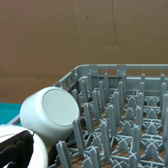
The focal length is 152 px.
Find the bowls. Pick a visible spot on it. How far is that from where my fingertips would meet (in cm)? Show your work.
Where the fingertips would meet: pixel (103, 139), depth ≈ 9.5 cm
Bowls: pixel (51, 112), depth ≈ 27.1 cm
Ahead = object depth - fingertip depth = 27.1 - 9.5 = 17.6 cm
Right of the fingertips ≈ -9.3 cm
Down from the fingertips ≈ 1.7 cm
Distance = √(ahead² + right² + down²) = √(17.6² + (-9.3)² + 1.7²) = 20.0 cm
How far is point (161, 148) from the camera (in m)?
0.288
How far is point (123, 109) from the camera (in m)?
0.409
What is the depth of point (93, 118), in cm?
39.3
